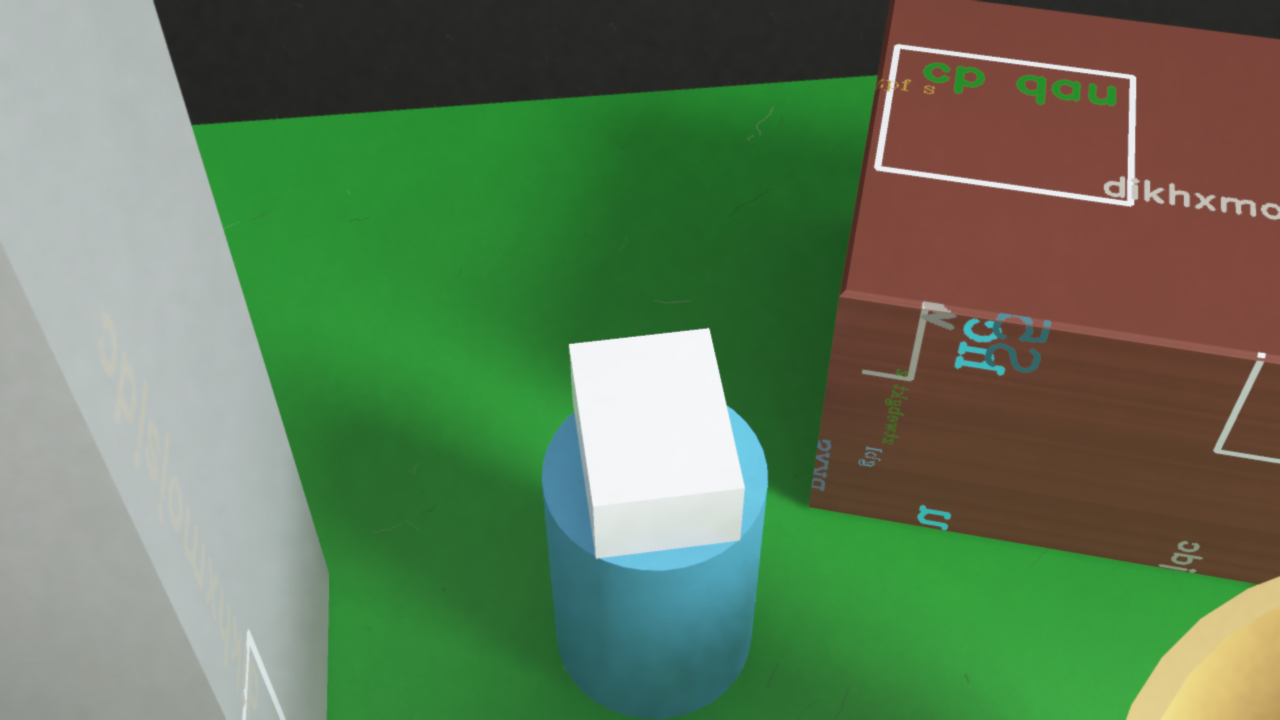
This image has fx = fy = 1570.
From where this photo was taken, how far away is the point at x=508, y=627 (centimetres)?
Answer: 25.0 cm
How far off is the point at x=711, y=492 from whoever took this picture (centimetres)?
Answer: 19.9 cm
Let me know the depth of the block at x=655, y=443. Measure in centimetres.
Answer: 20.3 cm
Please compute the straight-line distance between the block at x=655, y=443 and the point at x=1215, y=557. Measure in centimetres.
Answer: 10.4 cm
